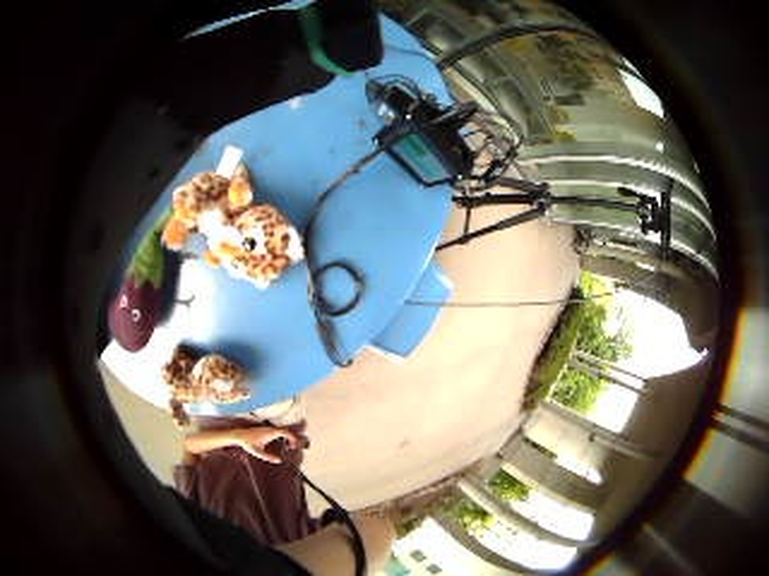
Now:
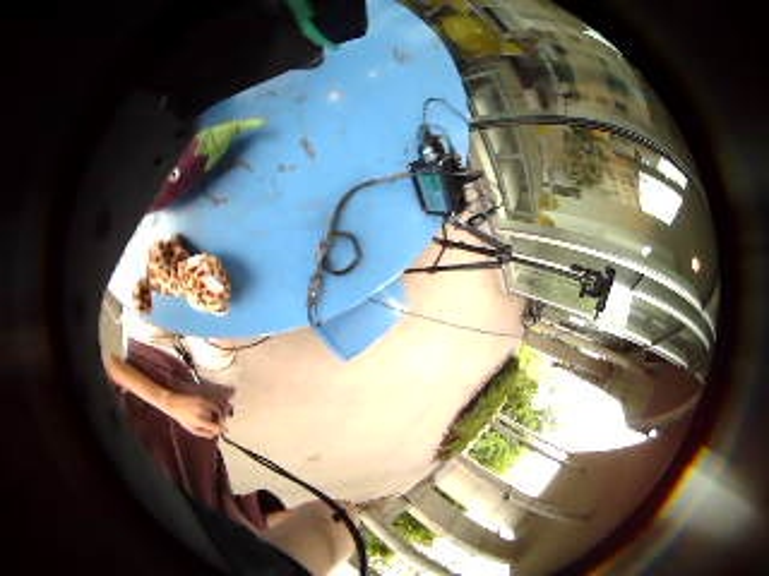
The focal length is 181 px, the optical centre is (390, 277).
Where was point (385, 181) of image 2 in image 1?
[350, 174]
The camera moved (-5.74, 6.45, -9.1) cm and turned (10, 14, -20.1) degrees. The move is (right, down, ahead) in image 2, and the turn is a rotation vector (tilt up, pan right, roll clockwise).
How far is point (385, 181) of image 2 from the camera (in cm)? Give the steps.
Match in image 1: (350, 174)
Lens distortion: too large to triangulate
Depth ≈ 33.7 cm
